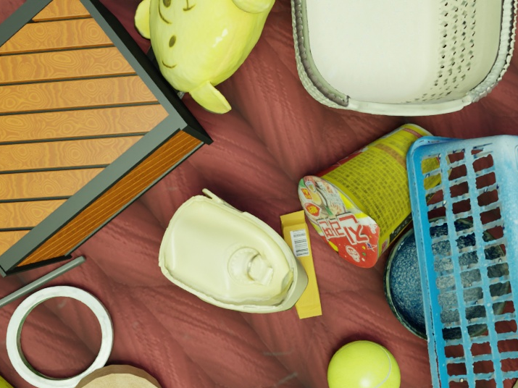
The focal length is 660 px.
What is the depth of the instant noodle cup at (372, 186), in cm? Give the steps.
Edges: (300, 202), (430, 134)
Actual size ~ 13.4 cm
Size in the image = sqrt((430 - 300)**2 + (202 - 134)**2) = 147 px
Depth = focal length * actual size / size in the image = 660 * 13.4 / 147 = 60.2 cm
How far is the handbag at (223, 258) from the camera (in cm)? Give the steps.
Edges: (169, 222), (300, 297)
Actual size ~ 12.8 cm
Size in the image = sqrt((300 - 169)**2 + (297 - 222)**2) = 151 px
Depth = focal length * actual size / size in the image = 660 * 12.8 / 151 = 55.9 cm
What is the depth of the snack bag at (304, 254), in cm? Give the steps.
Edges: (292, 212), (309, 317)
Actual size ~ 10.0 cm
Size in the image = sqrt((309 - 292)**2 + (317 - 212)**2) = 106 px
Depth = focal length * actual size / size in the image = 660 * 10.0 / 106 = 62.3 cm
